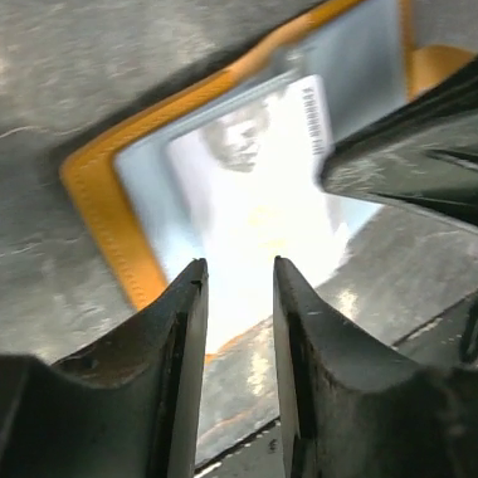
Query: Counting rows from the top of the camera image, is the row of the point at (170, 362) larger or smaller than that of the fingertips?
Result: Larger
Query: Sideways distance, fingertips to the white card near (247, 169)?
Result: Right: 0.3 cm
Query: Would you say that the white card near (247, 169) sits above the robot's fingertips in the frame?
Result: Yes
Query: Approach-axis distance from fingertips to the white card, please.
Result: 3.1 cm
